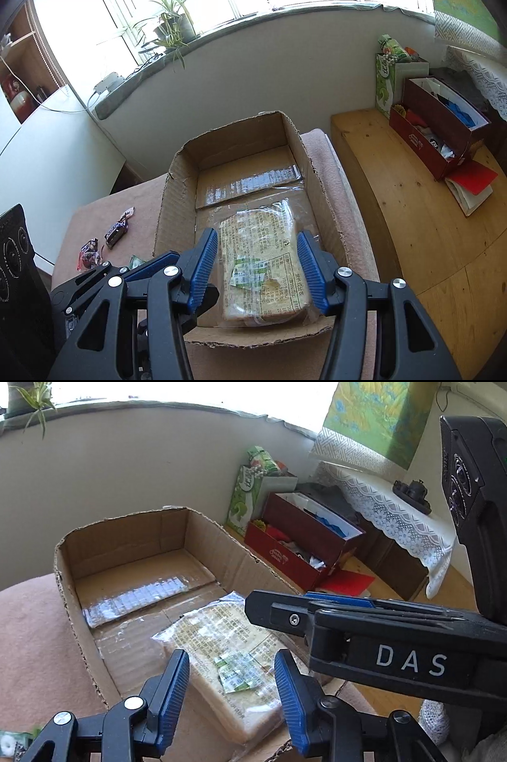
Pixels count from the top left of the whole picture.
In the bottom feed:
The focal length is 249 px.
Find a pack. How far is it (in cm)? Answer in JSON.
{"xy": [232, 666], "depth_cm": 17.3}
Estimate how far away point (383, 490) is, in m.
0.915
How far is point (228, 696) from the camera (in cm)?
15.8
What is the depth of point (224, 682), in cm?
16.6
